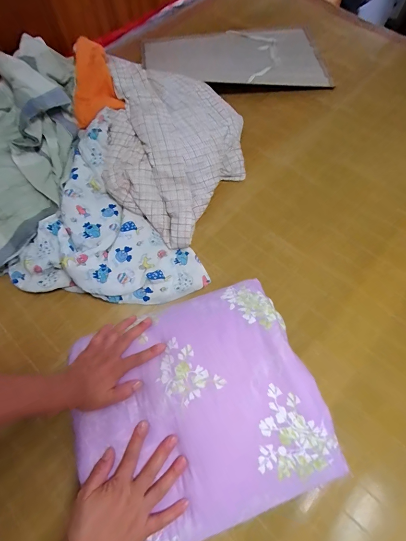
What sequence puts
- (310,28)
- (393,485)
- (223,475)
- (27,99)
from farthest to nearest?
(310,28) → (27,99) → (393,485) → (223,475)

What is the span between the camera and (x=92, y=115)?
735 mm

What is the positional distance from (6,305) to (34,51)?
2.070 feet

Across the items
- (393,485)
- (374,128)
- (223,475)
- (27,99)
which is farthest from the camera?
(374,128)

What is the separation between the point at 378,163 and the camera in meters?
0.752

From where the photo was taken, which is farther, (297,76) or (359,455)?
(297,76)

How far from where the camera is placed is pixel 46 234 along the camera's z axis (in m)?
0.628

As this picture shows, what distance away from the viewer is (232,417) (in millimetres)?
424

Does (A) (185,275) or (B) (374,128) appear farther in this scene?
(B) (374,128)

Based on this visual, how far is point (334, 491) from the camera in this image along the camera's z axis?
482 mm

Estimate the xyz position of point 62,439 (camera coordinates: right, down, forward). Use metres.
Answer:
(-0.246, 0.297, 0.526)

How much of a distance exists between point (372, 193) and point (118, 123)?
622mm

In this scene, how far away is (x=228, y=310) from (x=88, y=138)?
49.9 cm

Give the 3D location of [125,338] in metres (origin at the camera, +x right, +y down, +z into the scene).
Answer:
(-0.127, 0.112, 0.496)

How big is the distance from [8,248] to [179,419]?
0.490m

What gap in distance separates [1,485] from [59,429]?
4.63 inches

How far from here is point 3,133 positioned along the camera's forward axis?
0.618 metres

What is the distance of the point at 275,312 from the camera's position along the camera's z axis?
1.626ft

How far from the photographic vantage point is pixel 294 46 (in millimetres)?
979

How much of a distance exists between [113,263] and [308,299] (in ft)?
1.377

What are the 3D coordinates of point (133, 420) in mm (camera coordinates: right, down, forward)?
(-101, 218, 435)

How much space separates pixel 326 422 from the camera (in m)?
0.422

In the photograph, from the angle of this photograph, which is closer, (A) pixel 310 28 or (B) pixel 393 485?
(B) pixel 393 485
